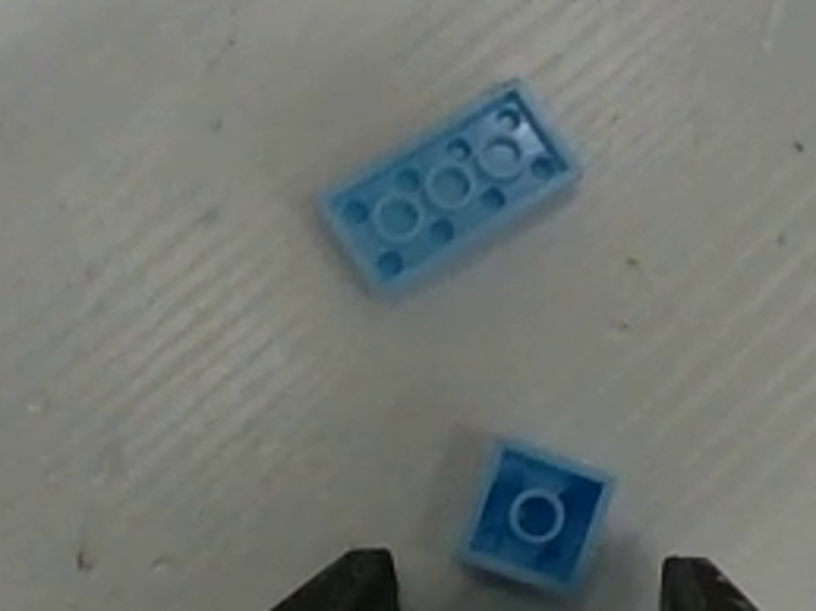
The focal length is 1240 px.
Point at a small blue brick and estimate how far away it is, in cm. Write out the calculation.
Location: (467, 181)
Edge pixels: (348, 252), (553, 128)
Apparent size = √((553 − 348)² + (252 − 128)²) = 240 px
True size ≈ 3.1 cm
Depth = focal length × true size ÷ apparent size = 1240 × 3.1 ÷ 240 = 16.0 cm
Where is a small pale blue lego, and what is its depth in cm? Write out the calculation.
Location: (537, 524)
Edge pixels: (518, 580), (557, 456)
Apparent size = √((557 − 518)² + (580 − 456)²) = 130 px
True size ≈ 1.6 cm
Depth = focal length × true size ÷ apparent size = 1240 × 1.6 ÷ 130 = 15.3 cm
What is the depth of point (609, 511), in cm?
16.1
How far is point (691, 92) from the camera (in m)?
0.169
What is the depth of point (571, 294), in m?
0.163
